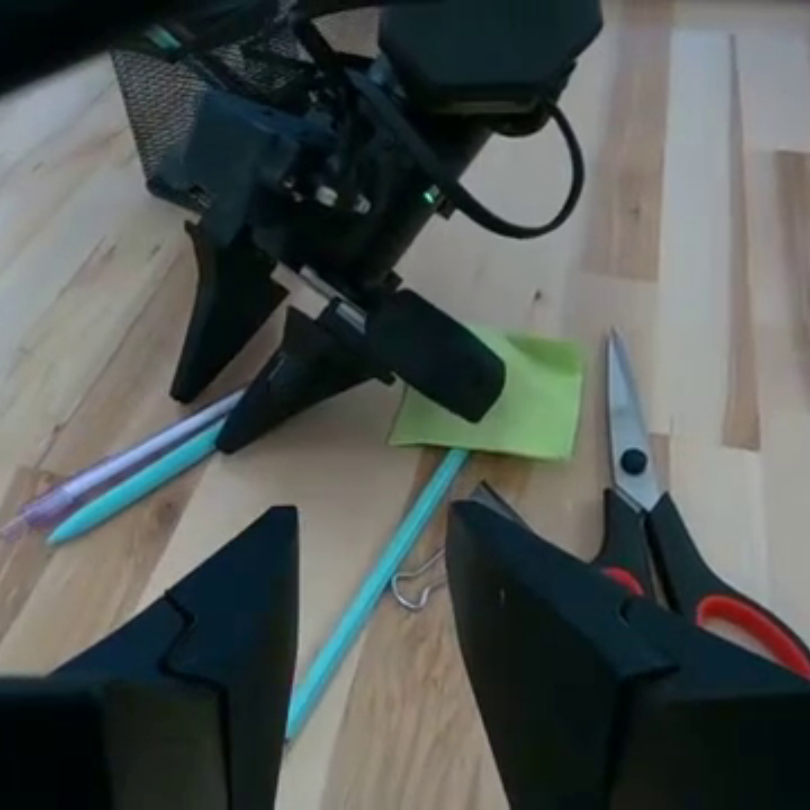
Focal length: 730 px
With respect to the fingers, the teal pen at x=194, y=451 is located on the left.
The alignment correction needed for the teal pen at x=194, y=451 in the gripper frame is 6.3 centimetres left and 7.2 centimetres down.
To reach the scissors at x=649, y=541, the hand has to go right.
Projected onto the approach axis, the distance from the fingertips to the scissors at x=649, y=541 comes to 14.7 centimetres.
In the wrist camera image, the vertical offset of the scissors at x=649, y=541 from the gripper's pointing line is 8.5 centimetres down.
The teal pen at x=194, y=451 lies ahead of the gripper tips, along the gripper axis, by 20.2 centimetres.
